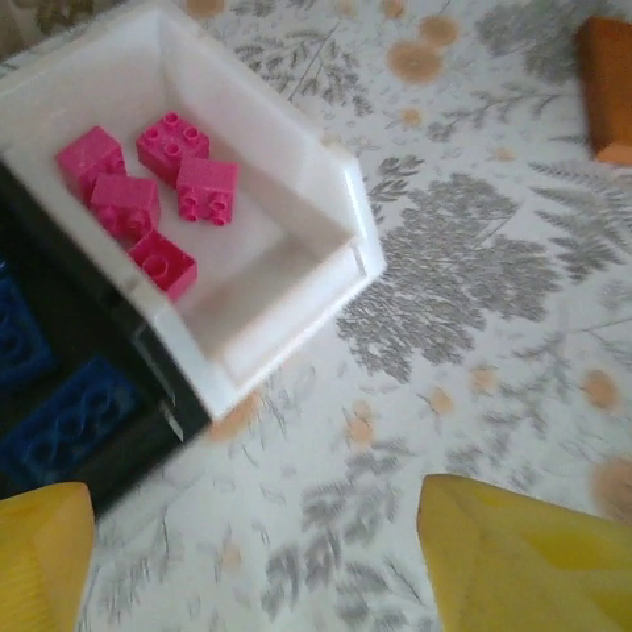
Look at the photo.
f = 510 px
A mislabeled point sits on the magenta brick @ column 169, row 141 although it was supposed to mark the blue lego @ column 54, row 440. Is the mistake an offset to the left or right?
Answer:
right
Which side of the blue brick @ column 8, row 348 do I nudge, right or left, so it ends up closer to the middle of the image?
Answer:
left
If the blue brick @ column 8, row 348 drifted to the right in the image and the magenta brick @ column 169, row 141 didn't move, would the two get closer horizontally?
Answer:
yes
